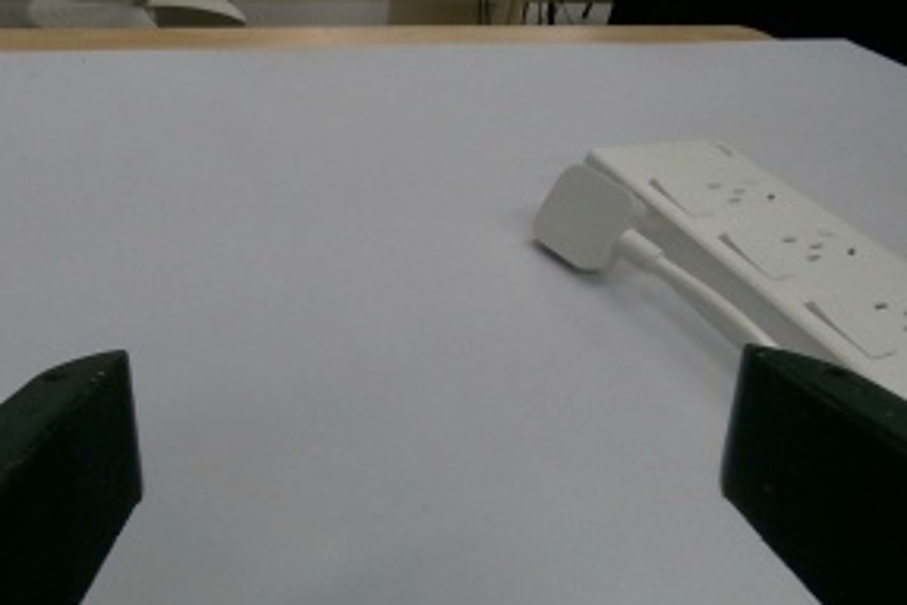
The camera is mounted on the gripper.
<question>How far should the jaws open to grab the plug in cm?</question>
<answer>3.3cm.</answer>
